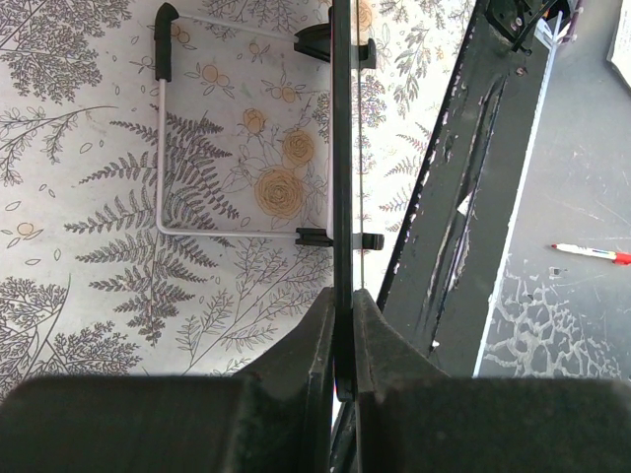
### distance camera point <360, 158>
(in cm) Round it. Don't use digits.
thirty-seven centimetres

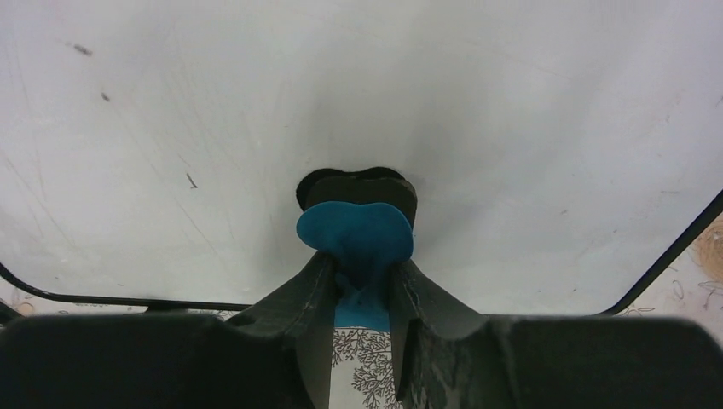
### distance camera point <32, 20>
(in cm) Round it. Don't use digits.
nine centimetres

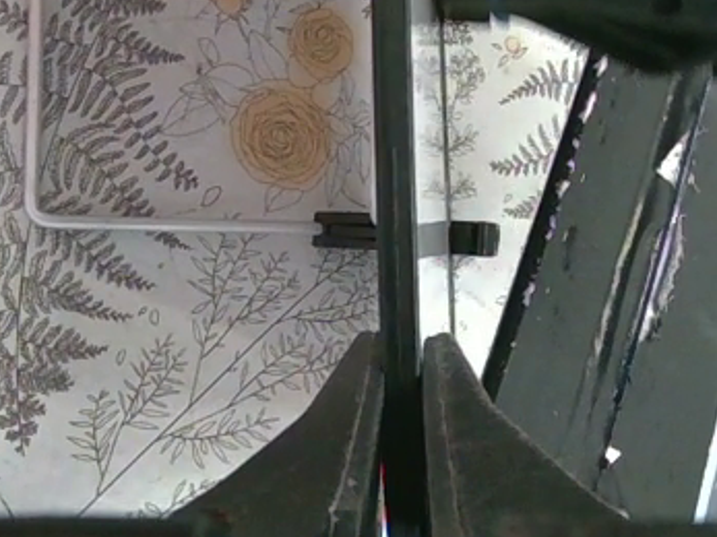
### distance camera point <558, 170>
(in cm) Round it. Don't use digits.
thirty-eight centimetres

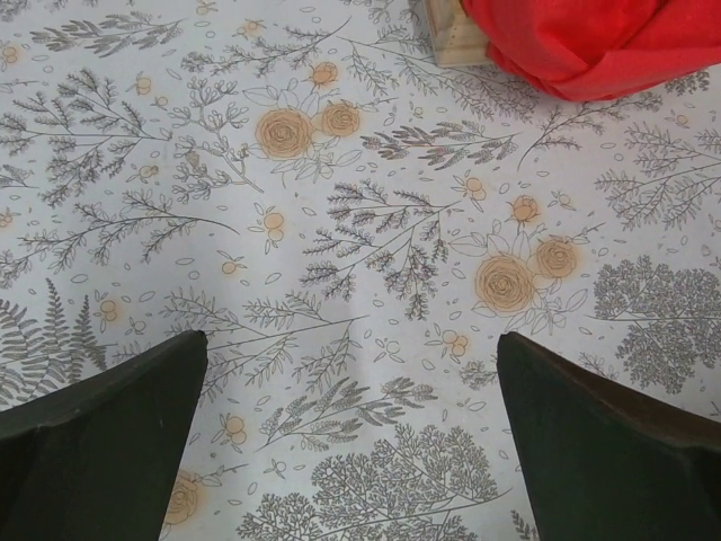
### distance camera point <188, 117>
(in cm) Round it. Don't use digits.
thirty-four centimetres

